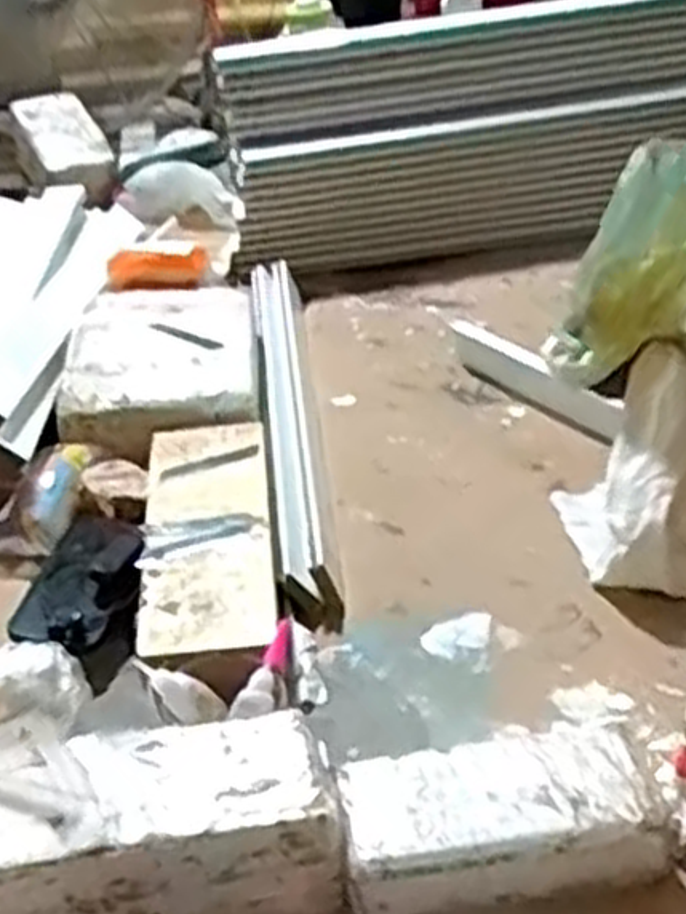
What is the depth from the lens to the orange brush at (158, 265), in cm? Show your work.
Edges: (106, 270), (209, 266)
Actual size parallel to the image plane ≈ 12.2 cm
Size in pixels = √((209 - 106)² + (270 - 266)²) = 103 px
Focal length ≈ 1200 px
Depth = focal length × actual size / size in pixels = 1200 × 12.2 / 103 = 142.1 cm
